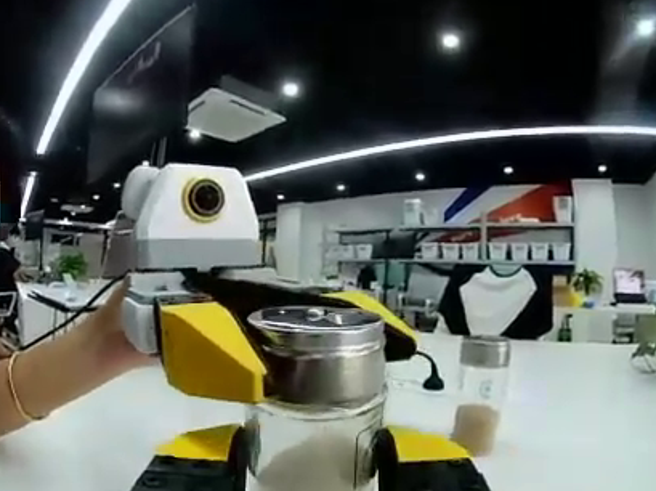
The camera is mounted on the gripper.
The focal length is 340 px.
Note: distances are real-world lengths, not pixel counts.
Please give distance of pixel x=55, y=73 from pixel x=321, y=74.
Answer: about 271 cm
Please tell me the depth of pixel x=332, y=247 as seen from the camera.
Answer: about 578 cm
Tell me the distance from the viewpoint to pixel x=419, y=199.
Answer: about 564 cm
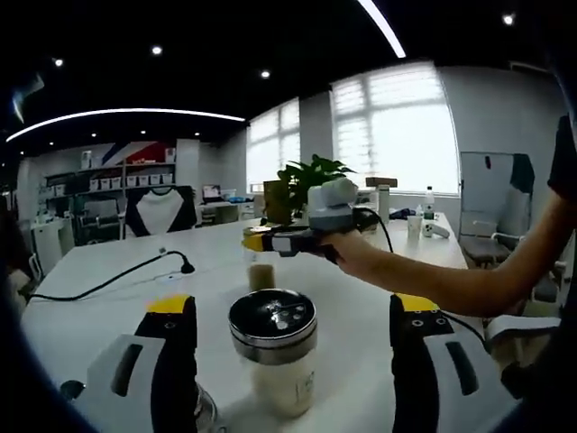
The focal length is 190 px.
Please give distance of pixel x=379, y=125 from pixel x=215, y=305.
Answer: about 257 cm
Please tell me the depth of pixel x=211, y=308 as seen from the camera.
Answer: about 27 cm
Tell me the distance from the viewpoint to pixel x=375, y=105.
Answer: about 207 cm
